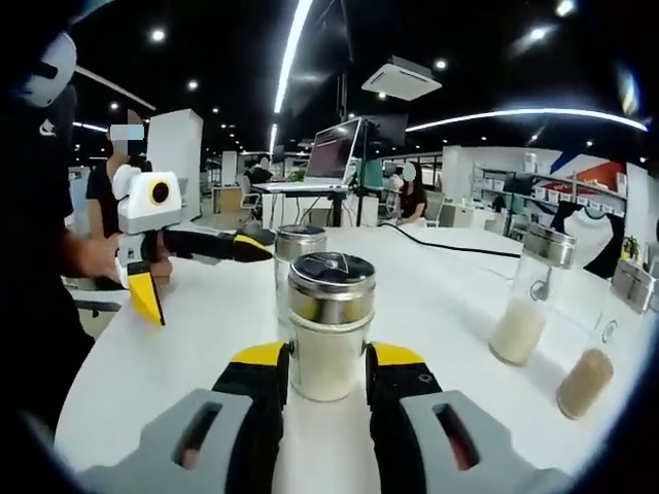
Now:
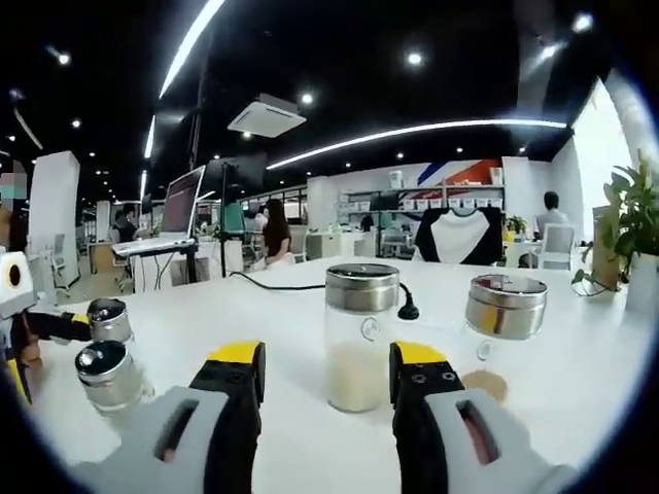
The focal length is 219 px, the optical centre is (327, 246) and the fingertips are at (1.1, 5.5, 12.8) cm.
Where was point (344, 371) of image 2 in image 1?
[520, 317]
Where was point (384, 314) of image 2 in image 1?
[561, 271]
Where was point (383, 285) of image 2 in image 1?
[568, 243]
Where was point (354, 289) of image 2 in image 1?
[551, 240]
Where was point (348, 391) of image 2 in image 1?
[515, 340]
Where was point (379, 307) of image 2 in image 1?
[562, 261]
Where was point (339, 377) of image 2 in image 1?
[513, 323]
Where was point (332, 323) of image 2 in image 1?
[521, 271]
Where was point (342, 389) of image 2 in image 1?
[511, 337]
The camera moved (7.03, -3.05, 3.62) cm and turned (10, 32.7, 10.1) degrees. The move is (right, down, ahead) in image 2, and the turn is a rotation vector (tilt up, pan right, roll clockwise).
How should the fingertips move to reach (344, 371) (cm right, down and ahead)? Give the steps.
Match in image 1: (520, 317)
Lens distortion: too large to triangulate
Depth by eye ≈ 14.6 cm
Right of the camera ≈ 1.3 cm
Down from the camera ≈ 9.4 cm
Offset = (right, down, depth) - fingertips = (1.3, 9.4, 14.6) - (1.1, 5.5, 12.8) = (0.2, 3.9, 1.8) cm
Would closing now pinch that exact spot? no
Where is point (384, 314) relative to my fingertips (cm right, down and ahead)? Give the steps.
Match in image 1: (561, 271)
Lens distortion: too large to triangulate
Depth by eye ≈ 13.7 cm
Right of the camera ≈ 3.8 cm
Down from the camera ≈ 4.5 cm
Offset = (right, down, depth) - fingertips = (3.8, 4.5, 13.7) - (1.1, 5.5, 12.8) = (2.7, -1.0, 0.9) cm
Would closing now pinch that exact spot? maybe
